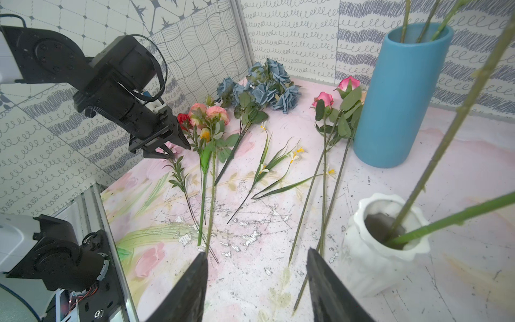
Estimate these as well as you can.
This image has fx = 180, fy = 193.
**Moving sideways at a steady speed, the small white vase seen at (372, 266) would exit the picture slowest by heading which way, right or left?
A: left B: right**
A

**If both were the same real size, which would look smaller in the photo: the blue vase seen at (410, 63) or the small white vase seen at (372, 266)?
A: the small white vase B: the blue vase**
B

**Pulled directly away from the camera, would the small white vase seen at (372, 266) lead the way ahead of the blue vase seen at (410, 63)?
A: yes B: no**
B

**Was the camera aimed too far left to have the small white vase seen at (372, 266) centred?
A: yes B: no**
A

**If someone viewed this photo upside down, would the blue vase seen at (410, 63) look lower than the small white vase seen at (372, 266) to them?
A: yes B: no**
A

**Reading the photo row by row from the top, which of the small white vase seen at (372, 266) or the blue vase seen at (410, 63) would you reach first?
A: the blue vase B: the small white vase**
A

